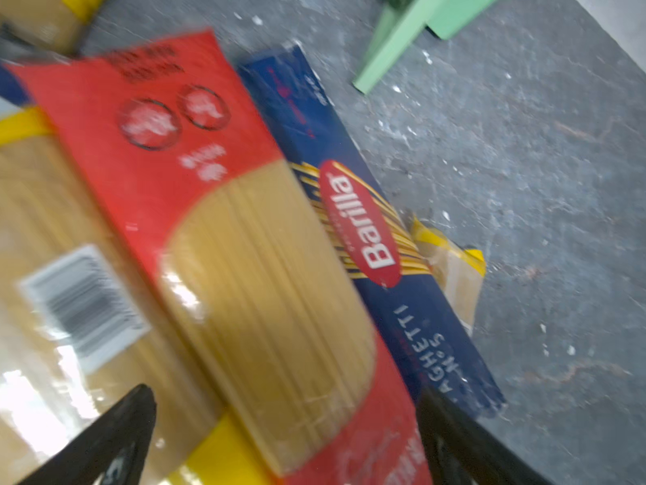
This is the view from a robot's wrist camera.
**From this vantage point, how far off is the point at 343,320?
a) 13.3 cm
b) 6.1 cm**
a

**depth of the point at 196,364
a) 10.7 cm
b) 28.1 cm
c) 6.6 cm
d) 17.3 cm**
a

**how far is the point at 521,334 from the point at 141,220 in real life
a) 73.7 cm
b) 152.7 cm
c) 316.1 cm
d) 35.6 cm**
d

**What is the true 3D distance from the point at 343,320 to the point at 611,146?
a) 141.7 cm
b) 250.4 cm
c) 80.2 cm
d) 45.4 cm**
d

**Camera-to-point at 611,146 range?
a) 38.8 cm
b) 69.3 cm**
a

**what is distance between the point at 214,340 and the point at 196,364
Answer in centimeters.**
1.4 cm

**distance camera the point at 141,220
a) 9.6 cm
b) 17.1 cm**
a

